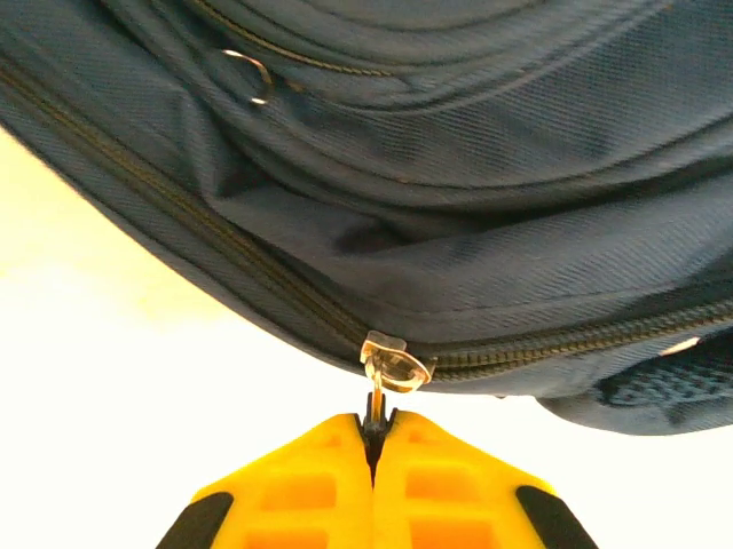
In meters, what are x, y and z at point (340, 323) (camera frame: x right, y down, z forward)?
(-0.007, 0.013, 0.117)

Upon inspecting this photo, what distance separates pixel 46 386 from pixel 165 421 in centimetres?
3.8

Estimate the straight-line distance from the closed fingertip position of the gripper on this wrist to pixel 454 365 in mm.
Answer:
29

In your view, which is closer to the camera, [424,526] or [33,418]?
[424,526]

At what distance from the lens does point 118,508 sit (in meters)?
0.147

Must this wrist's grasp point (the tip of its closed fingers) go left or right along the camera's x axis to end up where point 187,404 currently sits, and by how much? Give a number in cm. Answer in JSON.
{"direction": "left", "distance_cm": 6.0}

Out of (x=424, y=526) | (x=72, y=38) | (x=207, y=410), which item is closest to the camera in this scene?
(x=424, y=526)

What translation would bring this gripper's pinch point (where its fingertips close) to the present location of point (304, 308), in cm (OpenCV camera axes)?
(-1.8, -2.6, 2.5)

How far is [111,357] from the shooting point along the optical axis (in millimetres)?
142

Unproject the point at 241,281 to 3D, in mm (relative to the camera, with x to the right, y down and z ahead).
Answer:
(-34, 2, 120)

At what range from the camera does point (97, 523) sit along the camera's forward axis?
14.6cm

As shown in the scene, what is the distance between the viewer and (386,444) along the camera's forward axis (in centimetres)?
7.7

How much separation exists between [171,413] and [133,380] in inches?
0.64

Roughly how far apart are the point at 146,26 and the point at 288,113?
39mm

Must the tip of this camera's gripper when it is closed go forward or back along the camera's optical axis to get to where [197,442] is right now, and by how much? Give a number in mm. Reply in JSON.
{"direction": "forward", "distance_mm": 55}

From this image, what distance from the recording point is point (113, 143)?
0.116 metres

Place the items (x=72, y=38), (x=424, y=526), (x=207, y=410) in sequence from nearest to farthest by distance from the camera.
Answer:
(x=424, y=526) → (x=72, y=38) → (x=207, y=410)

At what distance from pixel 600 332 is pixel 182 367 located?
12.3 centimetres

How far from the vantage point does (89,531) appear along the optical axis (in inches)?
5.75

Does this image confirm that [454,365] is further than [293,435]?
No

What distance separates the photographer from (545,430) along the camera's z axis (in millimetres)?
165

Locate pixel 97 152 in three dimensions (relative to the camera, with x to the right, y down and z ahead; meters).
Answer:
(-0.071, -0.032, 0.117)

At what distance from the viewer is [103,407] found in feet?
0.471

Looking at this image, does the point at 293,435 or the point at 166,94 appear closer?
the point at 166,94

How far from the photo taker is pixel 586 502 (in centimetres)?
17.0

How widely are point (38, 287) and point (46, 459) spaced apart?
55 mm

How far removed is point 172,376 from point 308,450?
0.088m
